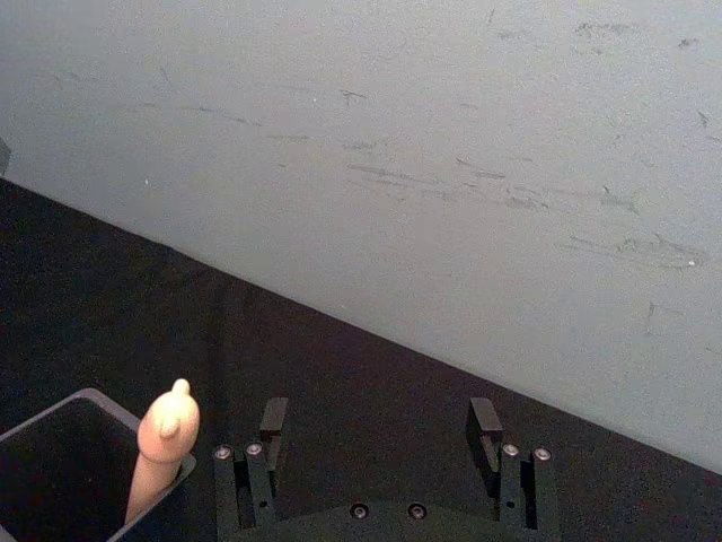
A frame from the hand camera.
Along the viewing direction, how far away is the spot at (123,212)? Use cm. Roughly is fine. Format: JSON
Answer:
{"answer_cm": 58}
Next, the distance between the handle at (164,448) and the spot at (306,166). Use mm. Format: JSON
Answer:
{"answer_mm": 331}
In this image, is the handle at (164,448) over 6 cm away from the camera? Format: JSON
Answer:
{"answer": true}
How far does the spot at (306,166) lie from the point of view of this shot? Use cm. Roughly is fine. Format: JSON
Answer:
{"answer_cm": 42}
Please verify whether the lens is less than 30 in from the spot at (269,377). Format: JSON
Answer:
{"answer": true}
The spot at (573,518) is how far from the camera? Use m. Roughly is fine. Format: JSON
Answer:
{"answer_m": 0.29}
